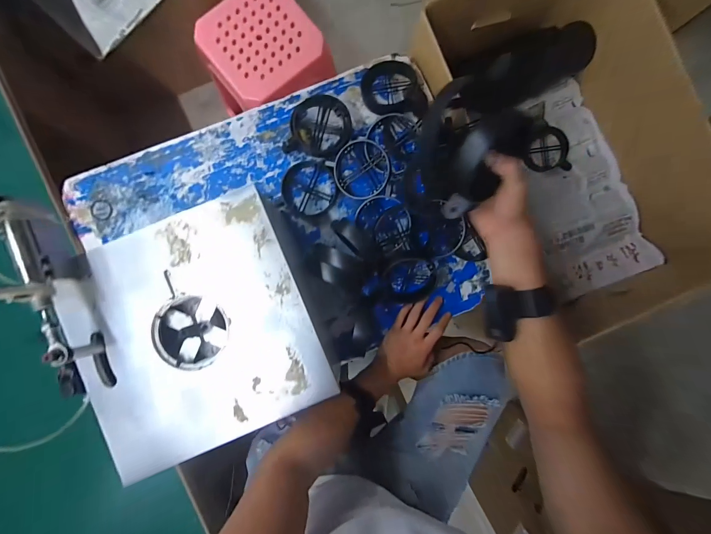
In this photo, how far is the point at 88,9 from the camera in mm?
903

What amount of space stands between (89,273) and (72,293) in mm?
31

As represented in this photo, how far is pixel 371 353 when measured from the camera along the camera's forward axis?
1.821 feet

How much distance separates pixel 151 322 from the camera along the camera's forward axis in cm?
40.0

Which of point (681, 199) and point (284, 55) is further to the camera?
point (284, 55)

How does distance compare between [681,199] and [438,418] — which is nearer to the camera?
[438,418]

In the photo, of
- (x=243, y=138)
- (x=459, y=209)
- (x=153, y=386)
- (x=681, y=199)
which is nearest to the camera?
(x=459, y=209)

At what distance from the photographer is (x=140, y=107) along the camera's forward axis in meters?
1.033

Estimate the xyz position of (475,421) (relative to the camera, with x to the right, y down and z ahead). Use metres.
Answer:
(0.193, 0.247, 0.491)

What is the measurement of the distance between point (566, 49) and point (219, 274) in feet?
2.944

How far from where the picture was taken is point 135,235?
1.319 ft

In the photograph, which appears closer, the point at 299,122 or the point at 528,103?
the point at 299,122

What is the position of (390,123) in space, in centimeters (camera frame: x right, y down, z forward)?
(6.5, -26.8, 57.0)

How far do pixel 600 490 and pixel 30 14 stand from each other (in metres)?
1.930

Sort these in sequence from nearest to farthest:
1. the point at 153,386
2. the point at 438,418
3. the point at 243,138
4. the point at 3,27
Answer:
the point at 153,386 < the point at 438,418 < the point at 243,138 < the point at 3,27

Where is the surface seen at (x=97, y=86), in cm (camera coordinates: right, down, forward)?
(-79.0, -55.3, 93.6)

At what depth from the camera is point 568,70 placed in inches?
28.58

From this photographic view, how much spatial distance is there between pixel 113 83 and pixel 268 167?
2.661 feet

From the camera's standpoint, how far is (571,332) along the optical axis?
724mm

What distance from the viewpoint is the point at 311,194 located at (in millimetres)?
568

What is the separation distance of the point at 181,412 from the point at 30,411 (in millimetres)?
546

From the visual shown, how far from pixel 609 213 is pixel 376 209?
1.997 feet

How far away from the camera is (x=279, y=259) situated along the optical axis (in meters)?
0.406
